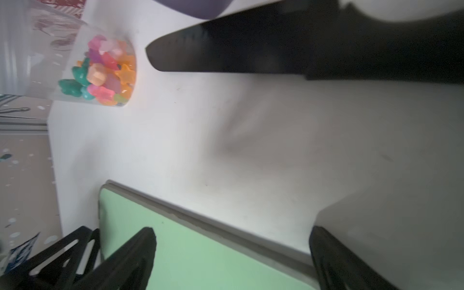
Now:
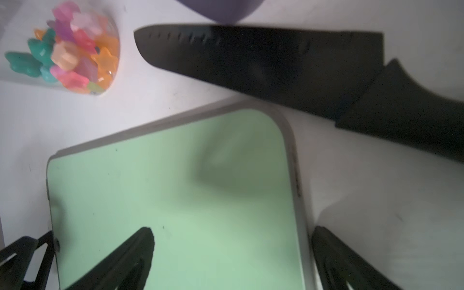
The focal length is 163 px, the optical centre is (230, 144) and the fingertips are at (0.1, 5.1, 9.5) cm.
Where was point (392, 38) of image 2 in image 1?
out of view
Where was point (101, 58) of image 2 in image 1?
[122, 72]
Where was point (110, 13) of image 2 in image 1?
[127, 37]
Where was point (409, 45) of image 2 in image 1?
out of view
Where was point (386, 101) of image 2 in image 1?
[346, 41]
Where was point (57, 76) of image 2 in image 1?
[92, 92]
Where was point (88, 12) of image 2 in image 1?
[112, 39]
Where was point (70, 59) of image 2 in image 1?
[99, 76]
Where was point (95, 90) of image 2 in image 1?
[120, 101]
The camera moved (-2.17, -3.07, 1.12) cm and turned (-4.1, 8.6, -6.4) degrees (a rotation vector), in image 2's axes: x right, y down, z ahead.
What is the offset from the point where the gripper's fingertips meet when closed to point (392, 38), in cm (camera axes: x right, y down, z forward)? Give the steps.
Match in image 1: out of view, so can't triangulate
Depth by eye ≈ 8.1 cm
Right of the camera ≈ 8.1 cm
Down from the camera ≈ -5.0 cm
From the fingertips = (right, down, depth) - fingertips = (8.1, -5.0, 8.1) - (0.1, 5.1, 9.5) = (8.0, -10.1, -1.4) cm
Between the fingers? no
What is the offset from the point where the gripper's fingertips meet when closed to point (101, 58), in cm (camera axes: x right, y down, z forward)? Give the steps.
Match in image 1: (122, 72)
Lens distortion: small
Corrected for the turn = (122, 72) rotated by (4.1, -8.6, 6.4) degrees = (88, 32)
Parallax in y = 32 - 58 = -26 px
Pixels from centre = 32 - 144 = -112 px
Depth = (focal length · move down - pixels from centre · move ahead) / parallax = (163 · (-3.07) - (-112) · 1.12) / (-26) = (-500.41 - (-125.44)) / (-26) = -374.97 / (-26) = 14.4 cm
Right of the camera ≈ -11.5 cm
Down from the camera ≈ -7.2 cm
From the fingertips = (right, down, depth) - fingertips = (-11.5, -7.2, 14.4) - (0.1, 5.1, 9.5) = (-11.6, -12.3, 4.9) cm
Between the fingers? no
